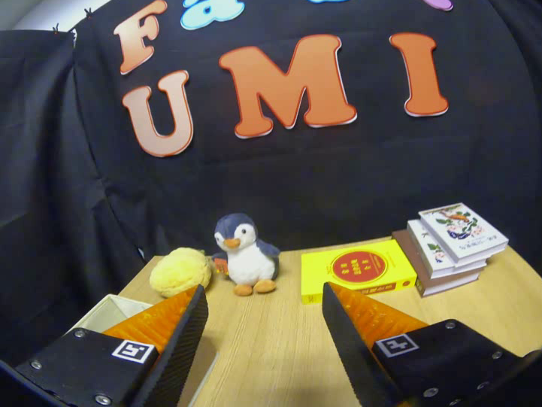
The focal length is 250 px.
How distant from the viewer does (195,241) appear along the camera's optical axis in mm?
983

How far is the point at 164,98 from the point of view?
0.721 meters

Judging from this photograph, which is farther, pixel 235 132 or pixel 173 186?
pixel 173 186

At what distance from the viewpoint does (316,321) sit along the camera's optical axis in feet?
1.458

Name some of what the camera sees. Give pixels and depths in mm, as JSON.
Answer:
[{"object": "wooden table", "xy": [267, 359], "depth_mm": 370}, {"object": "penguin plush", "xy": [246, 255], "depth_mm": 560}, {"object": "yellow book", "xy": [358, 270], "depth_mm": 526}, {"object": "yellow fluffy ball", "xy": [180, 271], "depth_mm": 542}]

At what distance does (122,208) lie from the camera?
947 millimetres

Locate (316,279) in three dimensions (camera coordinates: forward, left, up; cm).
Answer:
(52.9, -10.4, -19.8)

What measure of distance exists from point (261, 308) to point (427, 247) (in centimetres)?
41.1

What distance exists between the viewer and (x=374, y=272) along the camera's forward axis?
19.80 inches

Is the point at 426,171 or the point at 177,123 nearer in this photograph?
the point at 426,171

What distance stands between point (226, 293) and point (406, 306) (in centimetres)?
42.2

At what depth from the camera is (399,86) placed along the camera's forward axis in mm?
560

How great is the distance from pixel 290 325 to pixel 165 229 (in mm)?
772

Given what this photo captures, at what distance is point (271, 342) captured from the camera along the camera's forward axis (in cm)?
40.9

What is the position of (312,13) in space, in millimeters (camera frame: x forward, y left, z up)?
(510, -133, 639)

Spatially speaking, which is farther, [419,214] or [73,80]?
[73,80]

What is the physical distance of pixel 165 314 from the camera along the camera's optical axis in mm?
106

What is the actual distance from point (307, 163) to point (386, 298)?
1.544 feet
